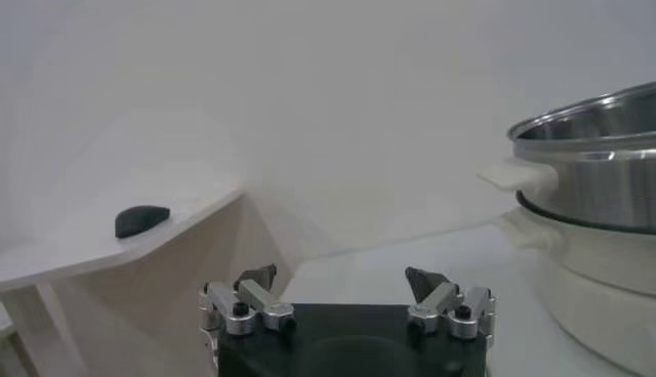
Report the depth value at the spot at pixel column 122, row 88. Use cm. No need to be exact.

about 73 centimeters

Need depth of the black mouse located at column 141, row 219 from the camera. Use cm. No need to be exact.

about 55 centimeters

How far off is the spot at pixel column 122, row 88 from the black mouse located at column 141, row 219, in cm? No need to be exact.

about 35 centimeters

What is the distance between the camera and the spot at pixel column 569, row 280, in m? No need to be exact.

about 0.32 meters

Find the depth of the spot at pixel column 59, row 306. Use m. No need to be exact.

about 0.93 meters

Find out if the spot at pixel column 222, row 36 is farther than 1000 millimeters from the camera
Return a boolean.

false

